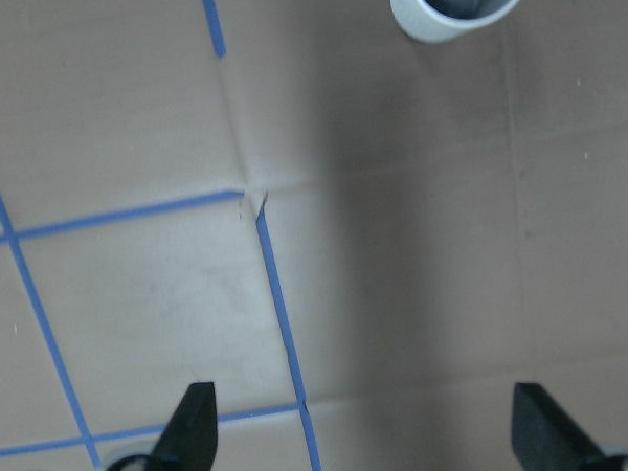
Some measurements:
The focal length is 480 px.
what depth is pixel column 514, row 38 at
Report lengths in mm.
440
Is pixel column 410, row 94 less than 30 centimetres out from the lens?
No
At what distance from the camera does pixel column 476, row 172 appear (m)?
0.469
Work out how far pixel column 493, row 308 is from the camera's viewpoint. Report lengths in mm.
503
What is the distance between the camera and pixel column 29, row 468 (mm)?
550
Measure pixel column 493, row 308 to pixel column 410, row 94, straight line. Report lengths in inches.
9.2
